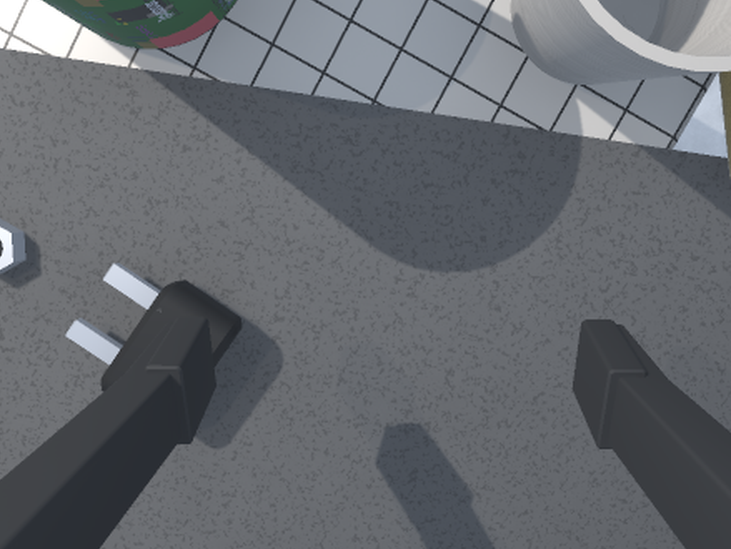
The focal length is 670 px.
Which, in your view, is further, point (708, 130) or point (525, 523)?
point (708, 130)

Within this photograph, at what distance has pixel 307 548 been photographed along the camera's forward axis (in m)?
0.24

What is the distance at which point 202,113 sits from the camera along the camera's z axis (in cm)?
22.0

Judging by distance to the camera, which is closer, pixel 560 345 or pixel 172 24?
pixel 172 24

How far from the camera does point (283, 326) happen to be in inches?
8.99

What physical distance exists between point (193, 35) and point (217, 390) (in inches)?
4.54

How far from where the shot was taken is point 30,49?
218 millimetres

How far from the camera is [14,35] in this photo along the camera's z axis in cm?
21.8

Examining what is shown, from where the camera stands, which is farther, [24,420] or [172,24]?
[24,420]

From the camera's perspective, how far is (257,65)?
219mm

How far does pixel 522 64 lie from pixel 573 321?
0.287 feet

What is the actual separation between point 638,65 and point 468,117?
76 mm

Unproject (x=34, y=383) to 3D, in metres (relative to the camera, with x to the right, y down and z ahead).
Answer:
(-0.112, 0.037, 0.230)

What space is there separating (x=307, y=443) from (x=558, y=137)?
134 millimetres

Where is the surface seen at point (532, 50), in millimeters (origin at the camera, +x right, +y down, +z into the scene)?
(51, -69, 208)

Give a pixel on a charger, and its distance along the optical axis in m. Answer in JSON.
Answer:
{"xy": [155, 318], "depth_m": 0.205}

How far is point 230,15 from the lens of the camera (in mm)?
217

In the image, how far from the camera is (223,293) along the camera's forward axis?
0.23 m
